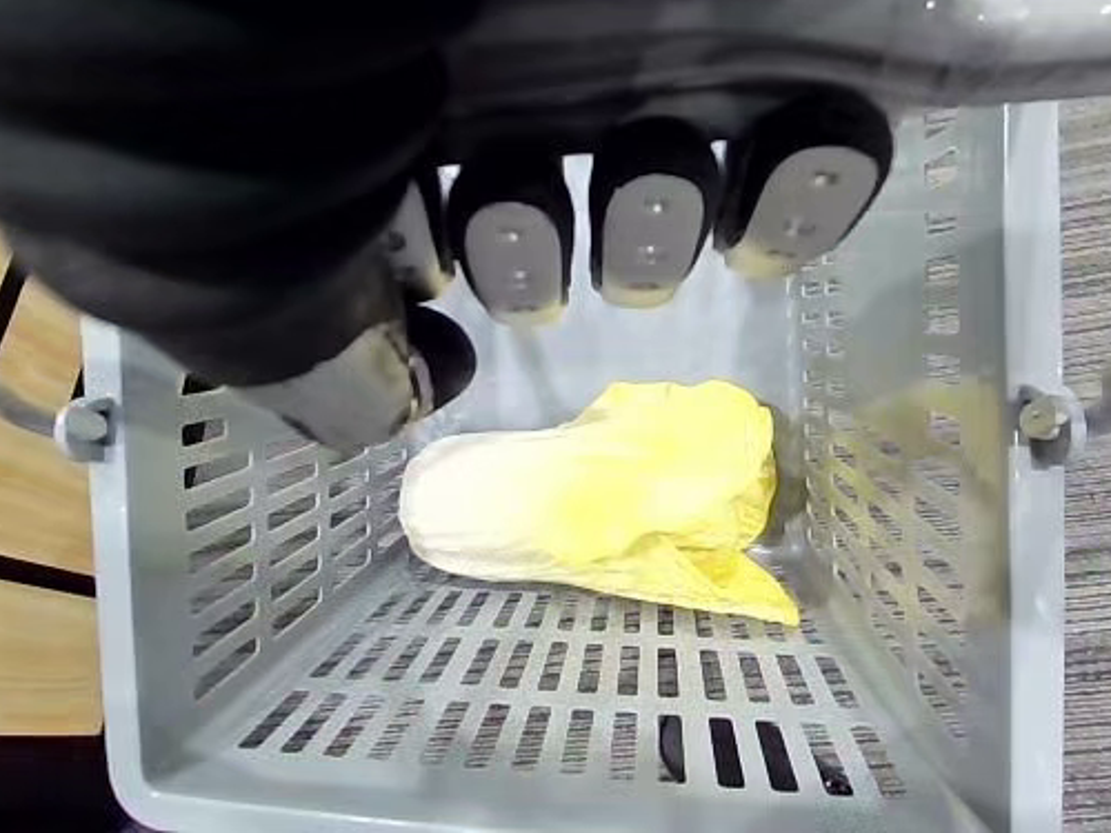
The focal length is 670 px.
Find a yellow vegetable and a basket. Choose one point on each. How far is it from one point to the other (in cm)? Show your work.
Yellow vegetable: pixel (592, 505), depth ≈ 31.9 cm
Basket: pixel (301, 678), depth ≈ 25.4 cm
Difference in the image plane ≈ 12.7 cm
Depth difference = 31.9 - 25.4 = 6.5 cm
Total distance = √(difference in the image plane² + depth difference²) = √(12.7² + 6.5²) = 14.3 cm
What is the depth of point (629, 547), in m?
0.313
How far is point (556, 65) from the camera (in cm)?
7.2
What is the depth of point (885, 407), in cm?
22.3
